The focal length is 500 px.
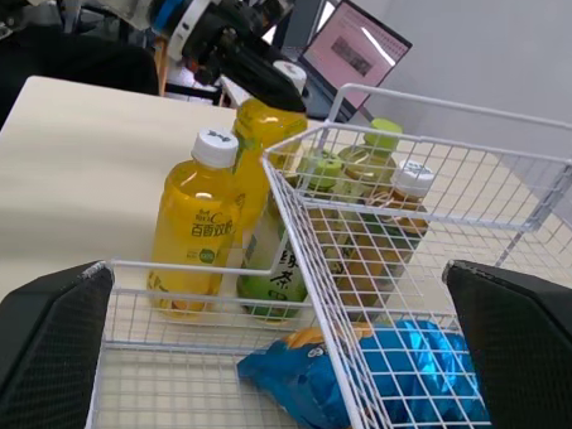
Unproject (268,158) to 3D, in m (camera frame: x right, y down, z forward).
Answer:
(-0.011, -0.033, 0.291)

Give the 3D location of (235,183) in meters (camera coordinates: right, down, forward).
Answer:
(-0.036, -0.022, 0.352)

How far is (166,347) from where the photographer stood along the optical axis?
1.178ft

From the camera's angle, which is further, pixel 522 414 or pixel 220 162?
pixel 220 162

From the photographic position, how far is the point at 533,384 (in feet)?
0.247

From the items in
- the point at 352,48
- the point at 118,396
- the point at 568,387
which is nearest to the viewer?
the point at 568,387

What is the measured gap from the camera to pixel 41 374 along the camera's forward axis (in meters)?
0.063

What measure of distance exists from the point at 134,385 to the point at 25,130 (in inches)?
13.97

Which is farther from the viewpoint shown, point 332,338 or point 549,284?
point 332,338

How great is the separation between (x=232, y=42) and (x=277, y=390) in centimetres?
23.8

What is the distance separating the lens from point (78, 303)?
3.03 inches

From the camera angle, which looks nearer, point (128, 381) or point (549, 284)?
point (549, 284)

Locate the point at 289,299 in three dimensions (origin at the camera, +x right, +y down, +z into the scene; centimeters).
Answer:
(0.3, 6.7, 39.1)

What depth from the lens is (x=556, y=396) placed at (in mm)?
70

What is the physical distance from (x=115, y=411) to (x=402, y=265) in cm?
24.2

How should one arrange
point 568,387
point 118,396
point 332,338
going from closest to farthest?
point 568,387 → point 332,338 → point 118,396

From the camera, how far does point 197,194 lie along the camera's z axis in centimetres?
33.3

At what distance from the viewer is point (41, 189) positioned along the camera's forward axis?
46.5cm

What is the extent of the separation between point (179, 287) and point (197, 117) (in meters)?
0.368

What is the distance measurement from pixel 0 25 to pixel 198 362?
280 mm

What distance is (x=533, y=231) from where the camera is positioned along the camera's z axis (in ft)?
1.167

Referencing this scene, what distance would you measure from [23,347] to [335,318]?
6.13 inches

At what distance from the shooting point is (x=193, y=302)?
14.64 inches
